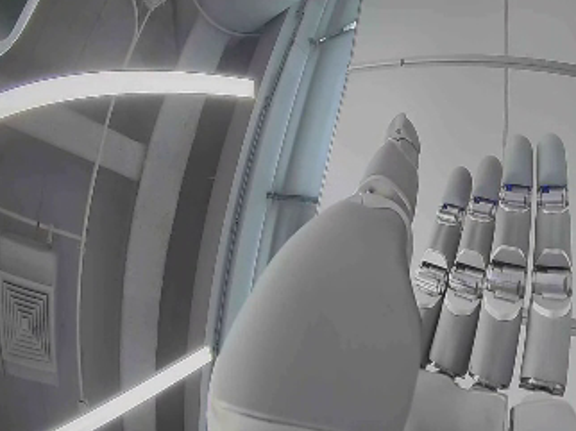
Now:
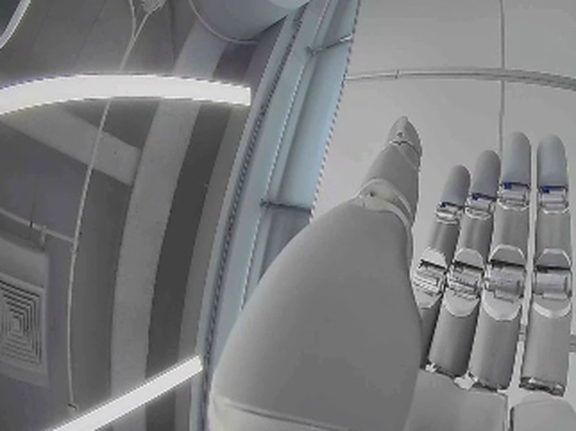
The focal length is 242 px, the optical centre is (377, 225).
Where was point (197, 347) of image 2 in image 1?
[206, 338]
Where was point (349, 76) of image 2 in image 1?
[353, 65]
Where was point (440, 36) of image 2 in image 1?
[444, 25]
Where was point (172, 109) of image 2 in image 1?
[177, 104]
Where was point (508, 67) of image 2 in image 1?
[513, 54]
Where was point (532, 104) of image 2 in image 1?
[536, 92]
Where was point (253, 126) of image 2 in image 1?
[258, 118]
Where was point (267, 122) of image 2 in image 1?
[271, 114]
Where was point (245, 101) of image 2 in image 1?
[250, 93]
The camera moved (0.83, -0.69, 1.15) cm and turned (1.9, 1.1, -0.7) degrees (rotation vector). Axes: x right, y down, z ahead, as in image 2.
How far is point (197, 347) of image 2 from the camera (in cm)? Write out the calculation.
In image 1: (206, 338)
Lens distortion: too large to triangulate
Estimated depth ~ 134.3 cm
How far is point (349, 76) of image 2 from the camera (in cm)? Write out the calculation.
In image 1: (353, 65)
Lens distortion: too large to triangulate
Estimated depth ~ 128.3 cm
